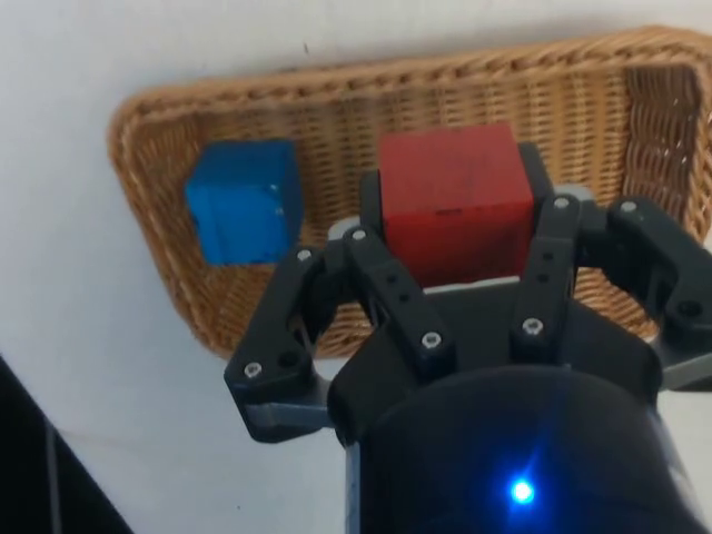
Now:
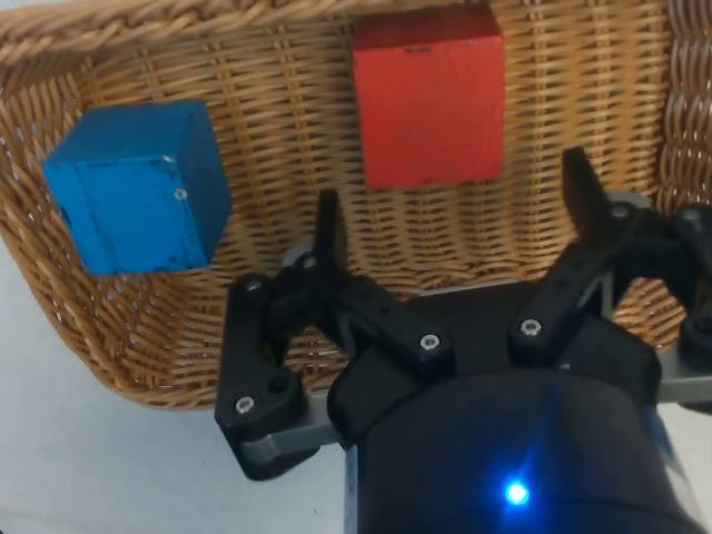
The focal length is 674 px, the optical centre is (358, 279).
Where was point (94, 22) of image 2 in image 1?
[230, 95]
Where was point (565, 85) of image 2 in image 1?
[552, 132]
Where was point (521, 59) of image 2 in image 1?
[519, 113]
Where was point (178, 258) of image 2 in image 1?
[271, 254]
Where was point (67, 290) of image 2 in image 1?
[183, 272]
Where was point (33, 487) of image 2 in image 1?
[118, 430]
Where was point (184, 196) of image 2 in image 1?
[280, 212]
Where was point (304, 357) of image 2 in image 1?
[350, 327]
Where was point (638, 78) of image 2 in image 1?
[606, 128]
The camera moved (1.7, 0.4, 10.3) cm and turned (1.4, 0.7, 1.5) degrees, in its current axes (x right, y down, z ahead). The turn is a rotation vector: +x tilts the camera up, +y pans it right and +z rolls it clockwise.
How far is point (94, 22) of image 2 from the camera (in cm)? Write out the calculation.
Match in image 1: (230, 95)
Lens distortion: small
Corrected for the turn = (230, 95) rotated by (-1.4, -0.7, -1.5) degrees = (218, 116)
Parallax in x = 218 - 94 = 124 px
Pixels from centre = 218 - 358 = -140 px
Depth = (focal length × move right - pixels from centre × move ahead) / parallax = (674 × 1.7 - (-140) × 10.3) / 124 = (1145.8 - (-1442)) / 124 = 2587.8 / 124 = 20.9 cm
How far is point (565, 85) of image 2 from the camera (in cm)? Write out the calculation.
Match in image 1: (552, 132)
Lens distortion: small
Corrected for the turn = (552, 132) rotated by (-1.4, -0.7, -1.5) degrees = (538, 145)
Parallax in y = 145 - 85 = 60 px
Pixels from centre = 145 - 279 = -134 px
Depth = (focal length × move down - pixels from centre × move ahead) / parallax = (674 × 0.4 - (-134) × 10.3) / 60 = (269.6 - (-1380.2)) / 60 = 1649.8 / 60 = 27.5 cm
